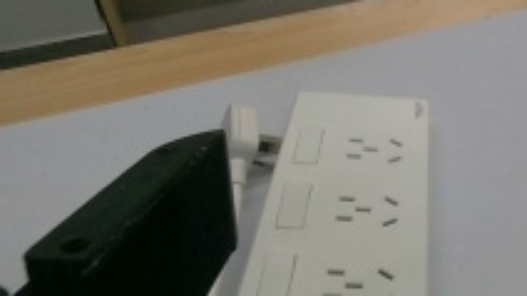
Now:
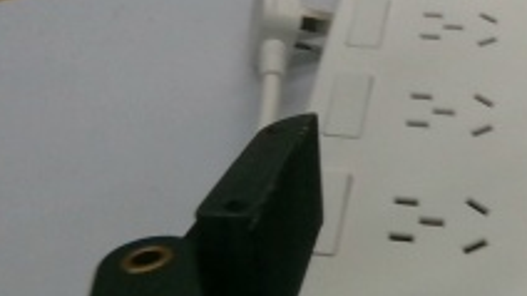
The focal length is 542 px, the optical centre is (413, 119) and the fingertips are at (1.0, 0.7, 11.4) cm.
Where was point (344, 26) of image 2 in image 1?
[290, 148]
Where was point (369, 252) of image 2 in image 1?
out of view
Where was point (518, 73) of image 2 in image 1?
[416, 182]
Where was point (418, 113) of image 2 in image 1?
[345, 210]
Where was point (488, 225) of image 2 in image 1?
[393, 287]
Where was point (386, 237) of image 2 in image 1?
out of view
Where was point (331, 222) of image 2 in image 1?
[282, 288]
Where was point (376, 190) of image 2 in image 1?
[314, 264]
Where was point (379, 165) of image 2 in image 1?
[316, 247]
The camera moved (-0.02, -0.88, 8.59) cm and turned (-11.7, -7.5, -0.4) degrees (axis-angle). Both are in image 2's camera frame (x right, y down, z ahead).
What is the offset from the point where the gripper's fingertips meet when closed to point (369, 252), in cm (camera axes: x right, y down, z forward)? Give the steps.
Same point in image 1: out of view, so can't triangulate
Depth by eye ≈ 16.8 cm
Right of the camera = (x − centre x) × depth ÷ focal length = (369 − 413) × 16.8 ÷ 542 = -1.4 cm
Down from the camera = (y − centre y) × depth ÷ focal length = (252 − 119) × 16.8 ÷ 542 = 4.1 cm
From the fingertips = (right, down, depth) − fingertips = (-1.4, 4.1, 16.8) − (1.0, 0.7, 11.4) = (-2.4, 3.4, 5.4) cm
Would the fingertips close on that exact spot? no
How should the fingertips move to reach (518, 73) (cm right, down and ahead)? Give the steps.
Same point in image 1: (416, 182)
Lens distortion: small
Corrected for the turn = (416, 182) rotated by (11.7, 7.5, 0.4) degrees = (487, 71)
Shift in x = 487 − 518 = -31 px
Pixels from centre = 487 − 413 = 74 px
Depth = (focal length × move right − pixels from centre × move ahead) ÷ shift = (542 × (-0.02) − 74 × 8.59) ÷ (-31) = (-10.84 − 635.66) ÷ (-31) = -646.5 ÷ (-31) = 20.9 cm
Right of the camera = (x − centre x) × depth ÷ focal length = (518 − 413) × 20.9 ÷ 542 = 4.0 cm
Down from the camera = (y − centre y) × depth ÷ focal length = (73 − 119) × 20.9 ÷ 542 = -1.8 cm
From the fingertips = (right, down, depth) − fingertips = (4.0, -1.8, 20.9) − (1.0, 0.7, 11.4) = (3.0, -2.5, 9.5) cm
Would the fingertips close on that exact spot? no
